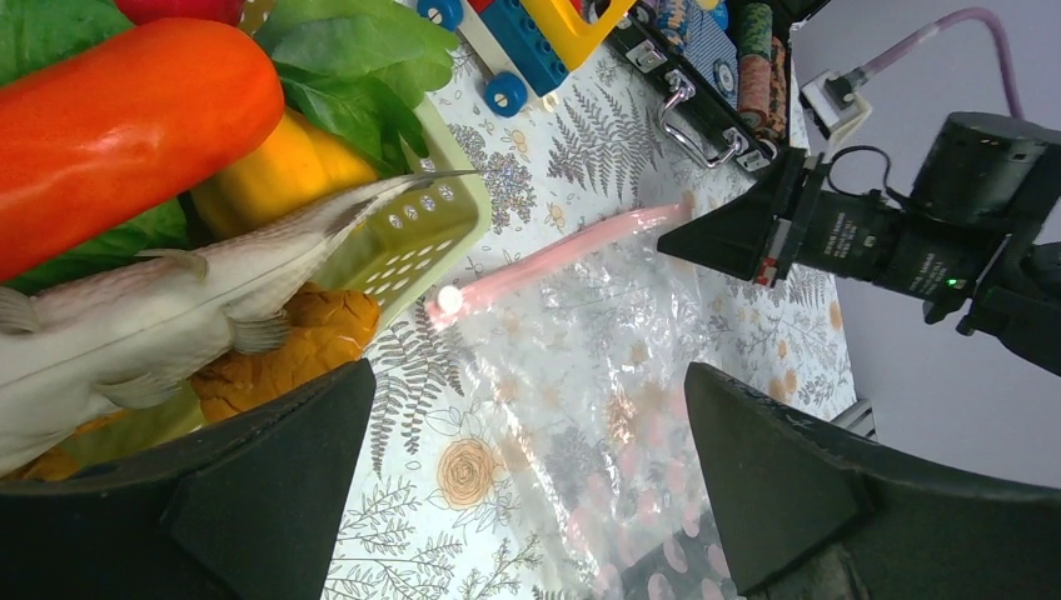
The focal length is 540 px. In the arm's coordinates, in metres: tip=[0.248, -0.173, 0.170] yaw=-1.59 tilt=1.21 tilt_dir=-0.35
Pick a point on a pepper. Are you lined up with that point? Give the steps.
Pepper: pixel (303, 165)
Where the gripper would land if it went straight down: (317, 392)
Gap right in the picture ≈ -0.040 m
Gap up in the picture ≈ 0.079 m
Picture right, in the arm's axes = (cos(yaw), sin(yaw)) = (cos(-1.59), sin(-1.59)) = (-0.019, -1.000)
Picture up, in the arm's axes = (-sin(yaw), cos(yaw)) = (1.000, -0.019)
Move = gap right · picture right + gap up · picture up = -0.040 · (-0.019, -1.000) + 0.079 · (1.000, -0.019) = (0.080, 0.038) m
Goal = tip + move = (0.248, -0.173) + (0.080, 0.038) = (0.328, -0.135) m
Distance to move = √(0.080² + 0.038²) = 0.089 m
Lined up (within 0.02 m)? 0.089 ≥ 0.02, so no
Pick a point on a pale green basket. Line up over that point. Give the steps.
Pale green basket: pixel (403, 230)
Where the gripper would land if it went straight down: (317, 392)
Gap right in the picture ≈ 0.028 m
Gap up in the picture ≈ 0.085 m
Picture right, in the arm's axes = (cos(yaw), sin(yaw)) = (cos(-1.59), sin(-1.59)) = (-0.019, -1.000)
Picture up, in the arm's axes = (-sin(yaw), cos(yaw)) = (1.000, -0.019)
Move = gap right · picture right + gap up · picture up = 0.028 · (-0.019, -1.000) + 0.085 · (1.000, -0.019) = (0.084, -0.030) m
Goal = tip + move = (0.248, -0.173) + (0.084, -0.030) = (0.332, -0.203) m
Distance to move = √(0.084² + (-0.030)²) = 0.089 m
Lined up to begin with (within 0.02 m)? 0.089 ≥ 0.02, so no
